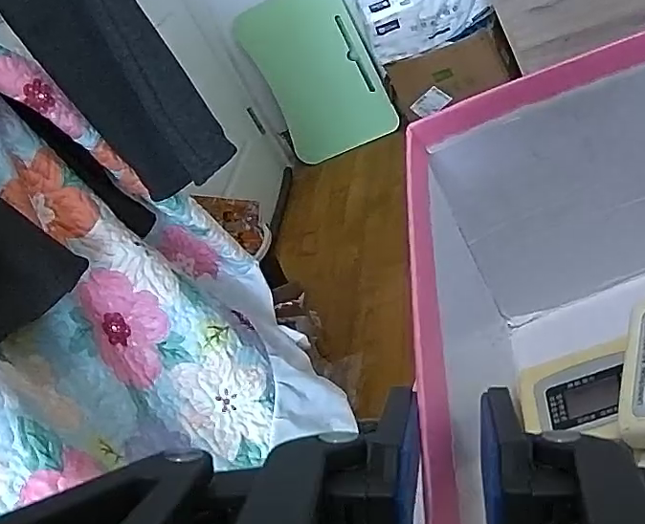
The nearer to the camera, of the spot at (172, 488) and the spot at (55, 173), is the spot at (172, 488).
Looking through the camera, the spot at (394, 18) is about 2.00 metres away.
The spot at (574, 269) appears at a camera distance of 0.29 metres.
